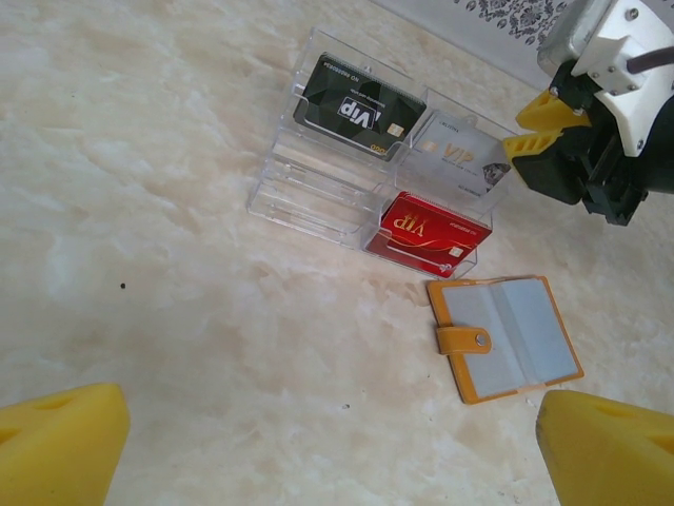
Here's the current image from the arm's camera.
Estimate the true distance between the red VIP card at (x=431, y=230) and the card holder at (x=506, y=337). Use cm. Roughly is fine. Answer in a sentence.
The 3D distance between the red VIP card at (x=431, y=230) and the card holder at (x=506, y=337) comes to 12 cm.

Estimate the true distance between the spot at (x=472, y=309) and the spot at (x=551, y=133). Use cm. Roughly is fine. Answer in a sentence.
The 3D distance between the spot at (x=472, y=309) and the spot at (x=551, y=133) comes to 16 cm.

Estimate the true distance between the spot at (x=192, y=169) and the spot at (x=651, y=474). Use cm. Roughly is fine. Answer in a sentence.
The 3D distance between the spot at (x=192, y=169) and the spot at (x=651, y=474) comes to 31 cm.

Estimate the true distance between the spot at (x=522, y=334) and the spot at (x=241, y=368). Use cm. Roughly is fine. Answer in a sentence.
The 3D distance between the spot at (x=522, y=334) and the spot at (x=241, y=368) comes to 26 cm.

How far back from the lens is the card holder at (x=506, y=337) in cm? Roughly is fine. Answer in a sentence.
The card holder at (x=506, y=337) lies at roughly 36 cm from the camera.

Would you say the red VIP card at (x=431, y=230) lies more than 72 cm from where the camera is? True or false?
False

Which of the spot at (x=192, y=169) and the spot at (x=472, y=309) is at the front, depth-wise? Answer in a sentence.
Looking at the spot at (x=192, y=169) and the spot at (x=472, y=309), what sits nearer the lens is the spot at (x=192, y=169).

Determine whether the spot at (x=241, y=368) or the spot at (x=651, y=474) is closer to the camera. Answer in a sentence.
Out of the spot at (x=241, y=368) and the spot at (x=651, y=474), closest to the camera is the spot at (x=651, y=474).

